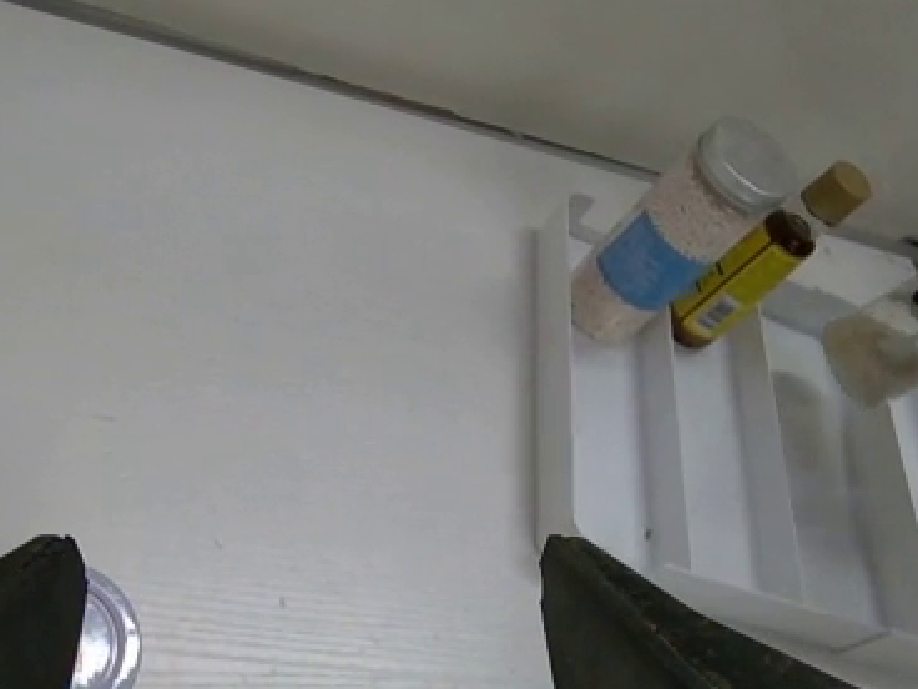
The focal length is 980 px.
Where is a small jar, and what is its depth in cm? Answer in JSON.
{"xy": [709, 198], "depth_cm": 53.4}
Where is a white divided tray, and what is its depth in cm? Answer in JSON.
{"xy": [809, 515], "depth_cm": 64.0}
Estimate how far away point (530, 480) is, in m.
0.563
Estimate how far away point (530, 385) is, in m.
0.598
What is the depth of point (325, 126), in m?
0.635
